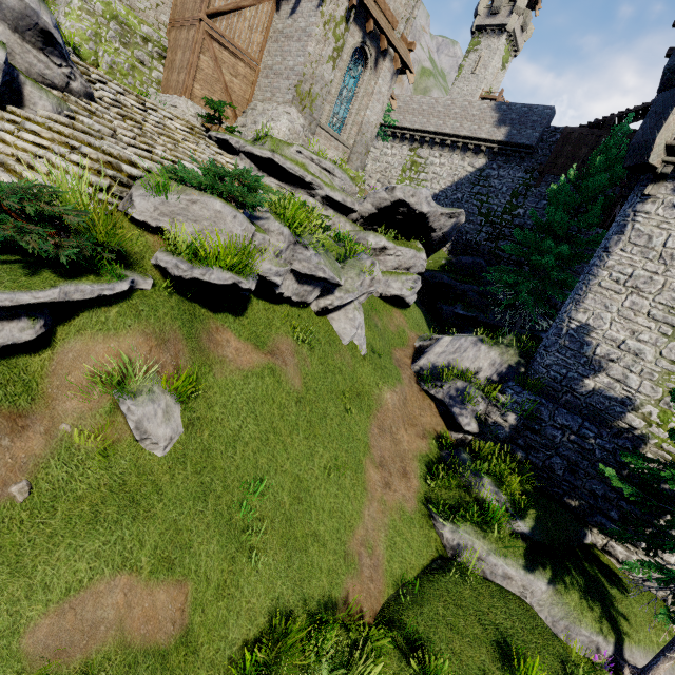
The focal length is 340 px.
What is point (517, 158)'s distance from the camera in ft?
79.6

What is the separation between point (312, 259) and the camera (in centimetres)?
868

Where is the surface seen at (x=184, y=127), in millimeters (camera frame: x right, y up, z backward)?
(-5851, 8022, -12867)

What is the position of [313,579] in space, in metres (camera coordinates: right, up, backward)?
(-0.47, -4.77, -6.64)

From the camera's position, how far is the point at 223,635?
538cm

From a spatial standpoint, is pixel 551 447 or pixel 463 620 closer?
pixel 463 620

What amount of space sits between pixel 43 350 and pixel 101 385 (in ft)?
2.96

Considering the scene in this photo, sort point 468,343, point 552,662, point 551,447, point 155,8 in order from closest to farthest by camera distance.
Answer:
point 552,662
point 551,447
point 468,343
point 155,8

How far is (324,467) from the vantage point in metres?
8.02

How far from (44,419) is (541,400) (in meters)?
13.0

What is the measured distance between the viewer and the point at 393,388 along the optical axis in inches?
460

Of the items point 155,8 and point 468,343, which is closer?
point 468,343

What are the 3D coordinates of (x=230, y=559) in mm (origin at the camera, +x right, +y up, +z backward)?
(-1806, -3746, -5695)

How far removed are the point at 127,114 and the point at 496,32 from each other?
2250 inches

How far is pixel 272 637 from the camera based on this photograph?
5789 mm

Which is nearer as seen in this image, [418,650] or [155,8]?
[418,650]

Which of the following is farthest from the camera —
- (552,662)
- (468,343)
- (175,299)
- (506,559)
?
(468,343)

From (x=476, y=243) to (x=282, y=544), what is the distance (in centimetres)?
2525

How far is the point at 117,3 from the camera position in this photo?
1376 cm

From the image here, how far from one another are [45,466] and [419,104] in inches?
1326

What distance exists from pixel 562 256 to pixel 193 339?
1813 centimetres

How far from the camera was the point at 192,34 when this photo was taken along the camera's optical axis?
46.1 ft

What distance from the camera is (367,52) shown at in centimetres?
1631
